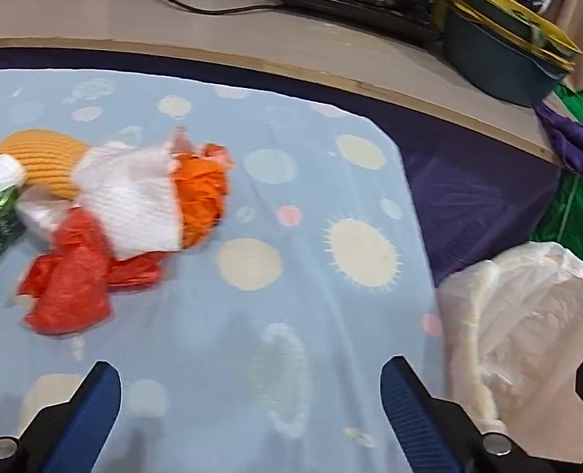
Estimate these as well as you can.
**From this vantage point, how far off is the blue dotted tablecloth located at <300, 233>?
[a] 1.28 m
[b] 0.63 m
[c] 0.31 m**
[c] 0.31 m

**What distance is the counter located at <180, 19> from the camera at?
[a] 0.50 m
[b] 0.91 m**
[a] 0.50 m

**How much distance separates the camera from the red plastic bag located at <77, 286>?
[a] 0.34 m
[b] 0.21 m**
[b] 0.21 m

**Tell me the distance between the blue dotted tablecloth located at <300, 233> and the counter located at <180, 19>.
[a] 0.10 m
[b] 0.15 m
[c] 0.38 m
[d] 0.24 m**
[c] 0.38 m

**closer to camera: the white paper towel located at <130, 203> or point <253, 251>?
[a] point <253, 251>
[b] the white paper towel located at <130, 203>**
[b] the white paper towel located at <130, 203>

